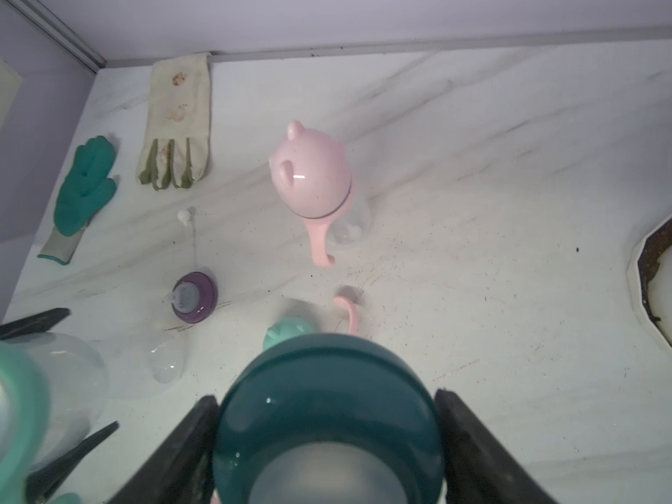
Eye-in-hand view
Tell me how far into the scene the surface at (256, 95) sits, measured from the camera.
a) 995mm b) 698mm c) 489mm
c)
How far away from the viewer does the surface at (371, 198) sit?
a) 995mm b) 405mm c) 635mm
b)
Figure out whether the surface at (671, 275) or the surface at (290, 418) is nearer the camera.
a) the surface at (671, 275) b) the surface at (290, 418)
b)
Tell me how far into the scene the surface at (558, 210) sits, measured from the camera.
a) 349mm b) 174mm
a)
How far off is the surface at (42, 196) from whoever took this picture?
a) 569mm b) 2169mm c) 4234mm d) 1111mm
a)
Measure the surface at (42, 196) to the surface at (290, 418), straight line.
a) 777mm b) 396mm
a)
